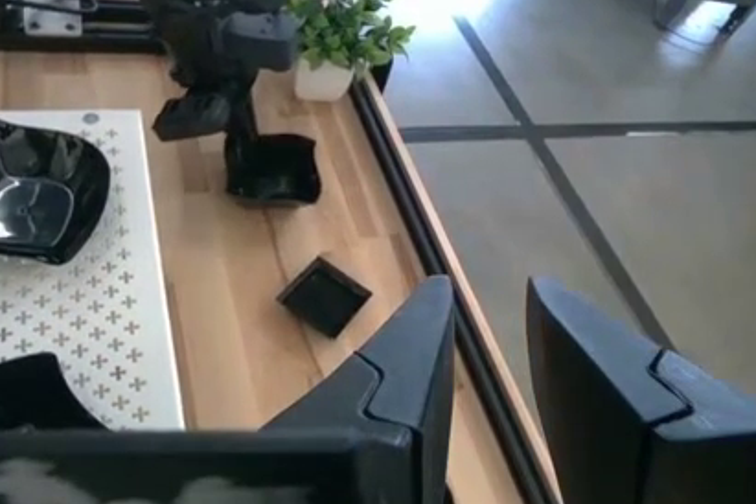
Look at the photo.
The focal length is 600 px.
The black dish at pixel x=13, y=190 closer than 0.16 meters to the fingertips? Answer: nope
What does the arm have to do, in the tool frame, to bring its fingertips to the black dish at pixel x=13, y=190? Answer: left 0.249 meters, then down 0.051 meters, then forward 0.213 meters
